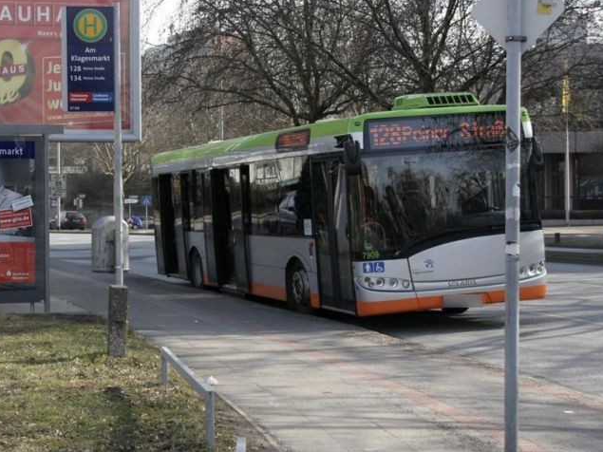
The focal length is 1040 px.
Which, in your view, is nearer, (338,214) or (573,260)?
(338,214)

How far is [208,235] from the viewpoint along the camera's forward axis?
20028mm

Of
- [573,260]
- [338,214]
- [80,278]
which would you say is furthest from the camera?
[573,260]

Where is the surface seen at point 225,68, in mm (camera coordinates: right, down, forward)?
(-2231, -4614, 30523)

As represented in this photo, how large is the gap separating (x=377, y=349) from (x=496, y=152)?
11.4ft

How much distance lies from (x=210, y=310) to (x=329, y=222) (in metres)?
3.26

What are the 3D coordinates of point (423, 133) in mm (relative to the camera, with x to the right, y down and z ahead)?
(1614, -1230, 13863)

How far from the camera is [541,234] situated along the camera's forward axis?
47.3 feet

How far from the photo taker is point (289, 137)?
16.2 metres

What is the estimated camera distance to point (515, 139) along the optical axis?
249 inches

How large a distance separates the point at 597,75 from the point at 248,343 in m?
18.8

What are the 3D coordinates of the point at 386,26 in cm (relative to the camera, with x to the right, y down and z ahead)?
(235, -549, 2868)

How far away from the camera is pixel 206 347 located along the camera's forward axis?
12.3m

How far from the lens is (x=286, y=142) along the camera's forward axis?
53.4ft

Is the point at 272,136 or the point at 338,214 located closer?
the point at 338,214

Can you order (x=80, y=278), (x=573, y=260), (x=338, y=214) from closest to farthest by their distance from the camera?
(x=338, y=214) < (x=80, y=278) < (x=573, y=260)

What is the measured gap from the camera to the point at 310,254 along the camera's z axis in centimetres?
1535

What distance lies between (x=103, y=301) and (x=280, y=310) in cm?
344

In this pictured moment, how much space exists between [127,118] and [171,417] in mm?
12159

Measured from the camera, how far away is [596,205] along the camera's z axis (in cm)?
6618

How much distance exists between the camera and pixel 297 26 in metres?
30.1

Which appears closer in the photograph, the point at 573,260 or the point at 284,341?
the point at 284,341

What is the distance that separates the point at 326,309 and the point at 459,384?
5655mm
